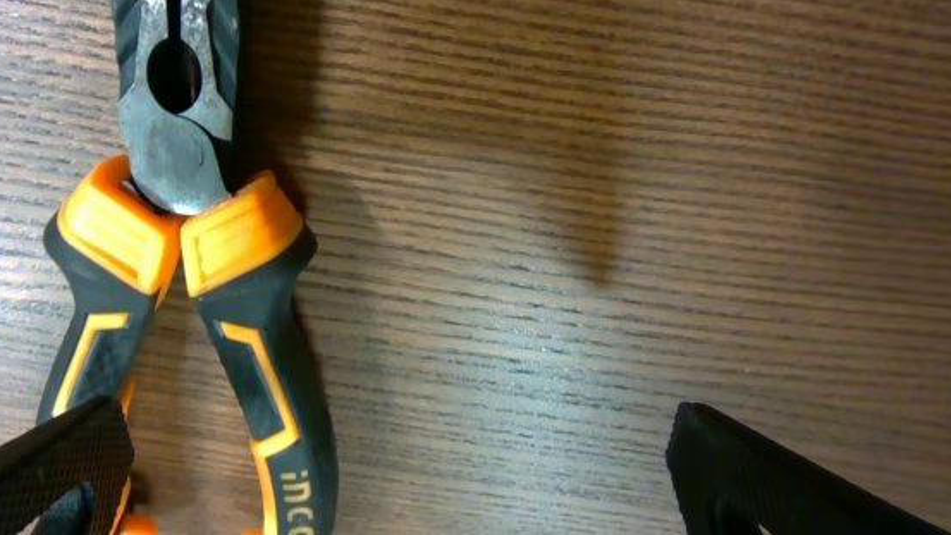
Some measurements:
Is the pliers on the left or right of the gripper as seen in the photo?
Confirmed: left.

Along the approach axis, how far is the pliers ahead of the jaws?
About 0.010 m, forward only.

how much up/down does the arm need to go, in the end effector's frame, to face the pliers straight on
Nudge it 0.035 m up.

